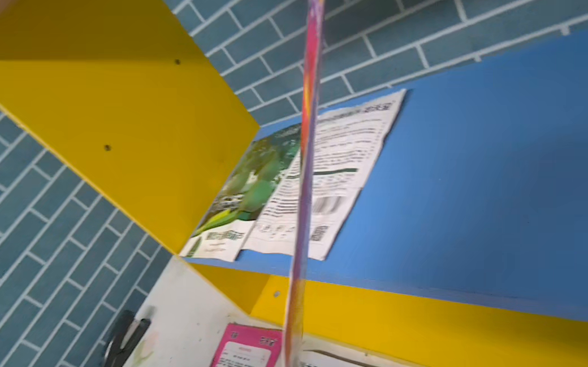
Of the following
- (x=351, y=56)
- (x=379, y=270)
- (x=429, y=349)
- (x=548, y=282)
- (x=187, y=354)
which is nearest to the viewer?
(x=548, y=282)

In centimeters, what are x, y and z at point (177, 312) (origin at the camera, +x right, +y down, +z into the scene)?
(-20.3, 21.1, 62.9)

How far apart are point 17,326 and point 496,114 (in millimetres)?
778

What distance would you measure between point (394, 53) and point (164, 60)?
317mm

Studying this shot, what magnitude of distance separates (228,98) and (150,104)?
4.18 inches

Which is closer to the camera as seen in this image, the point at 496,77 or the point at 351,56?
the point at 496,77

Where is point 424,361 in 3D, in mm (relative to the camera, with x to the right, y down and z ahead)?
(116, 149, 330)

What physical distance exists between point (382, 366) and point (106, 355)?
1.615 ft

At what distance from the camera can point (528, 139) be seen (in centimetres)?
25.3

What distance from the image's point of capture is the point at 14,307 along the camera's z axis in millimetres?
631

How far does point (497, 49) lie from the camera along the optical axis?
0.514m

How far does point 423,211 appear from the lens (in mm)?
261

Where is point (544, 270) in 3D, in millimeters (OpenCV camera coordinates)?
(123, 41, 192)

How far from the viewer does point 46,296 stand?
667 millimetres

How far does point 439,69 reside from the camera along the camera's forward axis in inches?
22.17

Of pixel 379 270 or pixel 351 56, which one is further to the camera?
pixel 351 56

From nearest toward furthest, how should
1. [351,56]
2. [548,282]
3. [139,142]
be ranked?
[548,282] → [139,142] → [351,56]

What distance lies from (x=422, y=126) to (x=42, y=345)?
734 millimetres

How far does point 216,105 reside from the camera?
1.588 feet

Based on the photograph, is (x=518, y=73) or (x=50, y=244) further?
(x=50, y=244)

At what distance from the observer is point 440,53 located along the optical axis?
1.797 feet

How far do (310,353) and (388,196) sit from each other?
210 millimetres

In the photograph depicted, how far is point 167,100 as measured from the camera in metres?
0.439
